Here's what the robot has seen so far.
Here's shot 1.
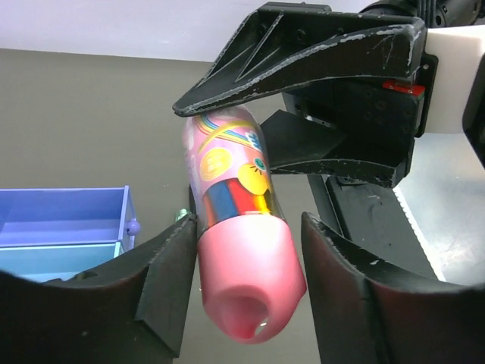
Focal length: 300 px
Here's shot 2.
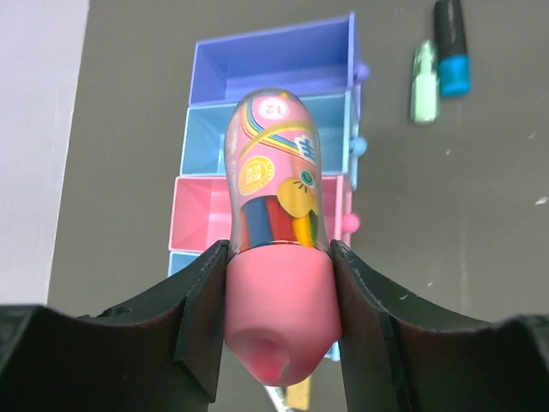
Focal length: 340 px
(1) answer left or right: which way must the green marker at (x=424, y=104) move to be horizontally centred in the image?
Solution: Left.
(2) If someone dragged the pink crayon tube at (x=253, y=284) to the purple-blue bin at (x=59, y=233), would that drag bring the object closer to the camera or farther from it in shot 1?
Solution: Farther.
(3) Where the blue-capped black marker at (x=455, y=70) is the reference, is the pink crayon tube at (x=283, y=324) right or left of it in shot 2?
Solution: Left.
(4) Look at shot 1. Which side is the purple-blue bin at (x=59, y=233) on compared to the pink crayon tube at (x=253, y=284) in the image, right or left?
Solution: Left.
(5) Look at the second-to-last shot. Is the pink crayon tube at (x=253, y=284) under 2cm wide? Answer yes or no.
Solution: No.
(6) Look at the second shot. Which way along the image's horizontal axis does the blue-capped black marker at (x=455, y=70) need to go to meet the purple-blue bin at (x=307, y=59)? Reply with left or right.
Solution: Left.
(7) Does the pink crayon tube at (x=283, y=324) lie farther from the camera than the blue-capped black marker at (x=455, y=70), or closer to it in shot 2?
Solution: Closer.
